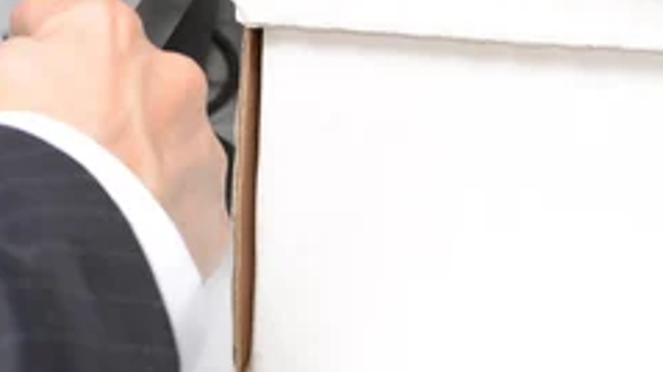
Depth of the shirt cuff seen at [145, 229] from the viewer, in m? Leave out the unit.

0.820

